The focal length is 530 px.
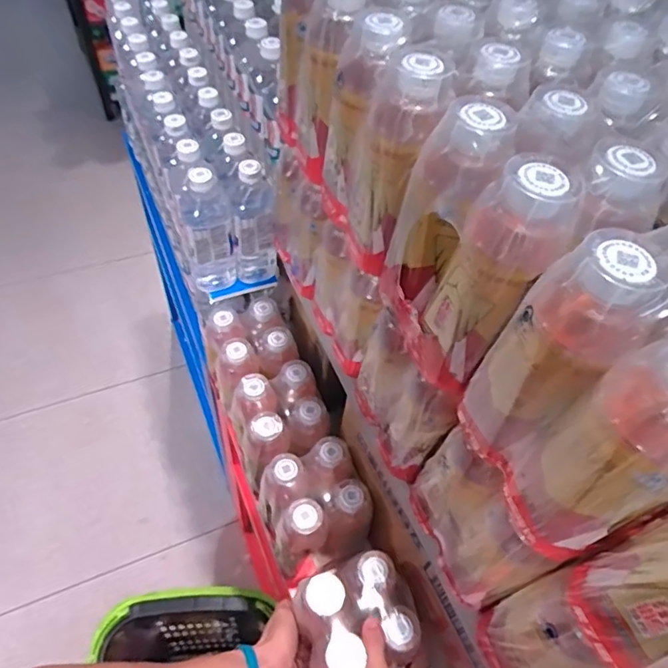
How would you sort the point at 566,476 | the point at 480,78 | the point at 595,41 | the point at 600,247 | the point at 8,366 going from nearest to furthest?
1. the point at 600,247
2. the point at 566,476
3. the point at 480,78
4. the point at 595,41
5. the point at 8,366

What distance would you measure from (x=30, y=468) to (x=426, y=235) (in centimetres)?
179.3

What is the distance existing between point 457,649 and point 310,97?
0.621 m

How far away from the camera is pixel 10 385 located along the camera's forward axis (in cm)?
200.6

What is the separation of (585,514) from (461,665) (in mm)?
418

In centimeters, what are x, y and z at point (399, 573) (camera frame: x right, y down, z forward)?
(8.5, 30.9, 68.3)

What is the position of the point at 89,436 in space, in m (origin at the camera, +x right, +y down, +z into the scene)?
(-0.843, 0.352, 1.825)

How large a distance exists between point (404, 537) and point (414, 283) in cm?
42.3

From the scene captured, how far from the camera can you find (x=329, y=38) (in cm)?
46.1

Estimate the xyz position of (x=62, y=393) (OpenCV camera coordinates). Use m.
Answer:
(-1.033, 0.226, 2.011)

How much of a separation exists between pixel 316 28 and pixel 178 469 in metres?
1.522

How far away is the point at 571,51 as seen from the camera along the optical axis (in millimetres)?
412

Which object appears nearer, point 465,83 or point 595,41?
point 465,83

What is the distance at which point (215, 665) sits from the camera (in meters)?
0.544

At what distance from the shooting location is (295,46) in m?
0.521

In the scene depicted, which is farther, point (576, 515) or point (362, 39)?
point (362, 39)

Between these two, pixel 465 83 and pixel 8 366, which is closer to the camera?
pixel 465 83

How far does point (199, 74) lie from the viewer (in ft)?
2.843

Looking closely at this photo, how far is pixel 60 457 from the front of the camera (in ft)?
5.795

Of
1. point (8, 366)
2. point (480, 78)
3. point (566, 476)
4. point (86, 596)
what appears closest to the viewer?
point (566, 476)

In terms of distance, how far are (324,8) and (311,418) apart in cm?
49.3

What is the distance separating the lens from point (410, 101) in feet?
1.232

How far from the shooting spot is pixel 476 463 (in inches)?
16.96
